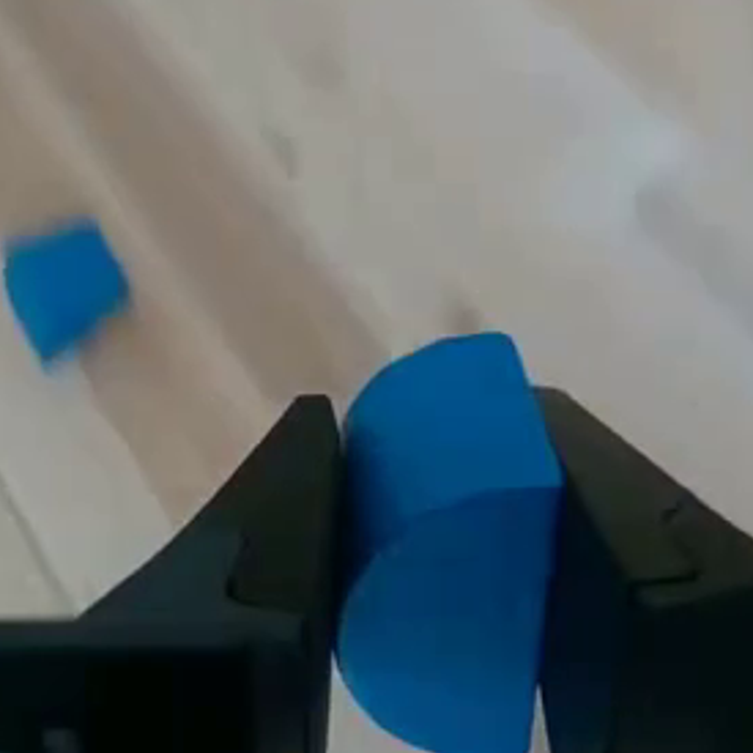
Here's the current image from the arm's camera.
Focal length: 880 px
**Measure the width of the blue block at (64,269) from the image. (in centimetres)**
3.4 cm

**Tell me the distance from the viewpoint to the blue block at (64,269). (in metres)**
0.279 m

